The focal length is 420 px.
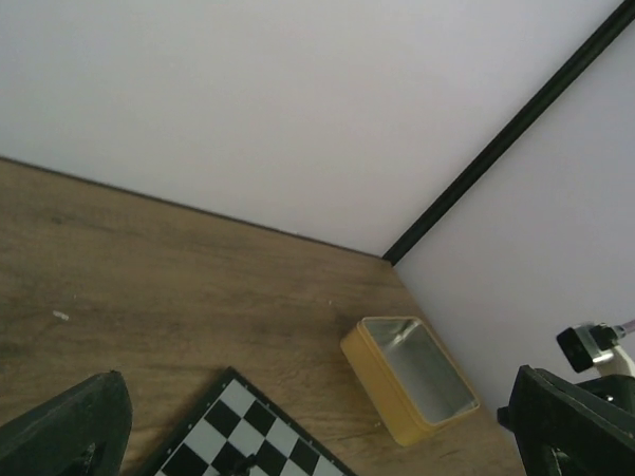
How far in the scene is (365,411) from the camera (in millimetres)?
575

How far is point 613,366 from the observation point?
1.228ft

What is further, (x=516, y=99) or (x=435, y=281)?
(x=435, y=281)

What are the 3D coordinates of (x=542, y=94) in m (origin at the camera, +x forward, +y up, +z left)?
(0.870, 0.304, -0.476)

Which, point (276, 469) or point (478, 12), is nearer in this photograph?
point (276, 469)

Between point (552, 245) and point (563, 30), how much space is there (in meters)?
0.413

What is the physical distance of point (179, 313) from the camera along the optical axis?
19.86 inches

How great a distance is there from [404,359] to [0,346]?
58.9cm

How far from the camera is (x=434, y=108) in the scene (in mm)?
799

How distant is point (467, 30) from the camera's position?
70.4 cm

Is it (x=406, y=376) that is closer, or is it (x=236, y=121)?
(x=236, y=121)

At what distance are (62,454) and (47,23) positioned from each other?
21.81 inches

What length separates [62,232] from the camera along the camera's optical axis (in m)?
0.489

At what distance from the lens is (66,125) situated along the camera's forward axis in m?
0.552

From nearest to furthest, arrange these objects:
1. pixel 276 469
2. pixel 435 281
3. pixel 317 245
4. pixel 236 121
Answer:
1. pixel 276 469
2. pixel 236 121
3. pixel 317 245
4. pixel 435 281

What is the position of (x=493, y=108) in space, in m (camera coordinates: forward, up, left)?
(0.865, 0.272, -0.369)

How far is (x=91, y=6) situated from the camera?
0.475 meters

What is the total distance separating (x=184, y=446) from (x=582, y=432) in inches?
14.77

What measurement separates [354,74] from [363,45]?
46 millimetres

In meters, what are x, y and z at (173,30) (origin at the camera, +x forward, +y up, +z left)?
(0.526, 0.264, 0.183)

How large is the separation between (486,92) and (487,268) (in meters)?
0.368

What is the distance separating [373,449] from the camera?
1.741 feet

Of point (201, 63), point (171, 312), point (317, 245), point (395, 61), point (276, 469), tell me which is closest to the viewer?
point (276, 469)
